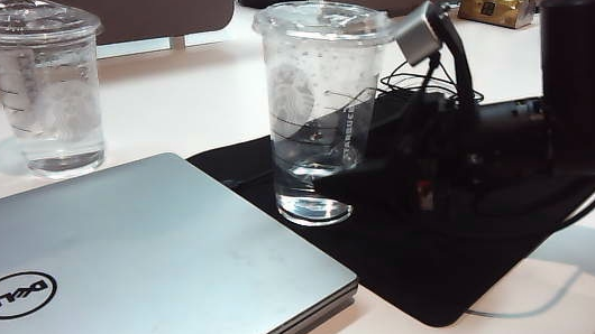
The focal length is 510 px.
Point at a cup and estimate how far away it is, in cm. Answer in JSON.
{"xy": [37, 43], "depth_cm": 37.3}
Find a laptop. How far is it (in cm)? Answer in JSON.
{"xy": [122, 289], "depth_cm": 29.6}
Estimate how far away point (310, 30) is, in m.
0.307
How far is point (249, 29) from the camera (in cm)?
92.1
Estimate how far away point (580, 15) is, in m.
0.278
